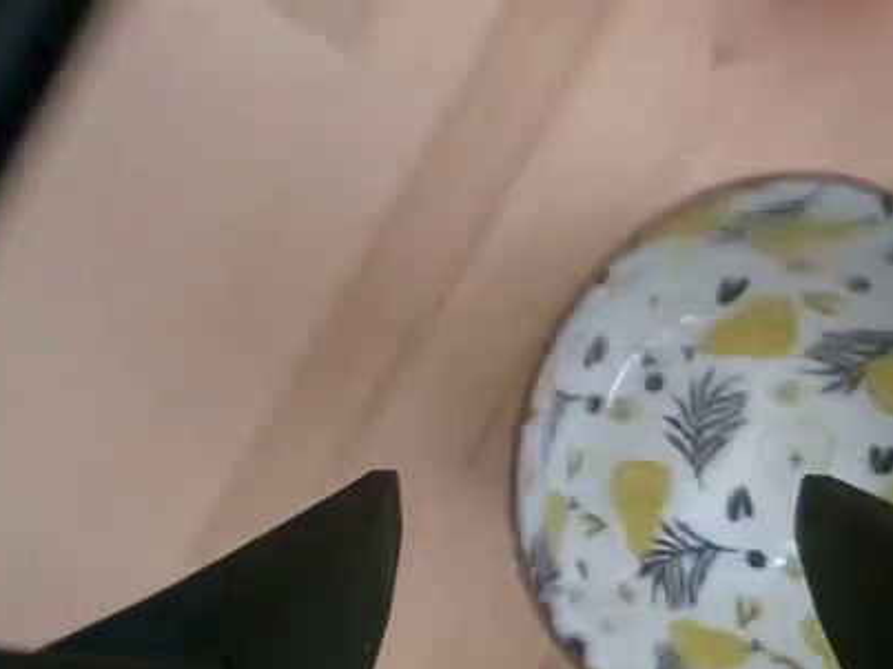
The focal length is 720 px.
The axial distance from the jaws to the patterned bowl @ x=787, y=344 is 9 cm.
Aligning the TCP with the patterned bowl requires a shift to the right.
